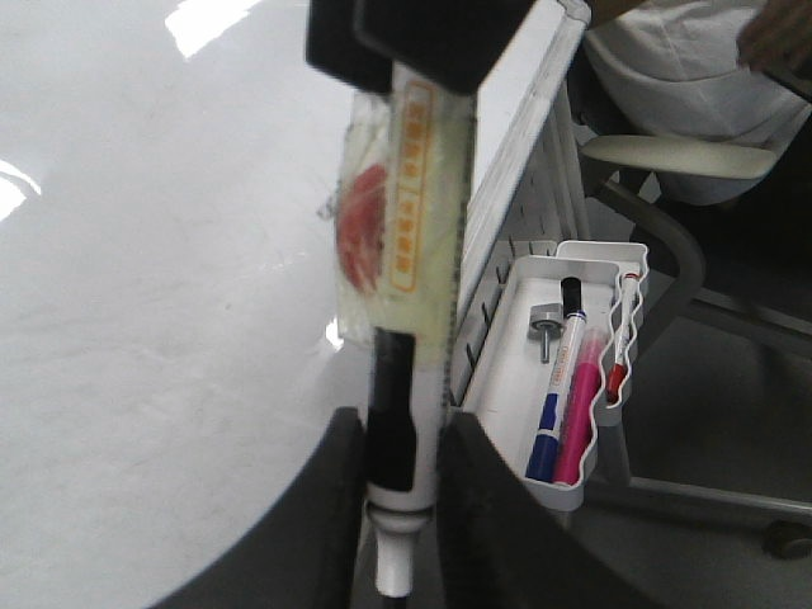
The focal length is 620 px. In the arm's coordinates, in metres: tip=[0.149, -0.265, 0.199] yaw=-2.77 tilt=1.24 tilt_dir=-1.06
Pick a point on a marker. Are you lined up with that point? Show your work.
Marker: at (546, 447)
Spot straight below the gripper: (404, 457)
Error right in the image ≈ 0.009 m
Error up in the image ≈ 0.165 m
Image right, in the arm's axes = (cos(yaw), sin(yaw)) = (cos(-2.77), sin(-2.77)) = (-0.932, -0.363)
Image up, in the arm's axes = (-sin(yaw), cos(yaw)) = (0.363, -0.932)
Move = error right × image right + error up × image up = 0.009 × (-0.932, -0.363) + 0.165 × (0.363, -0.932) = (0.052, -0.157) m
New position = tip + move = (0.149, -0.265) + (0.052, -0.157) = (0.201, -0.422) m
Distance to move = √(0.052² + (-0.157)²) = 0.165 m
Lined up (within 0.02 m)? 0.165 ≥ 0.02, so no
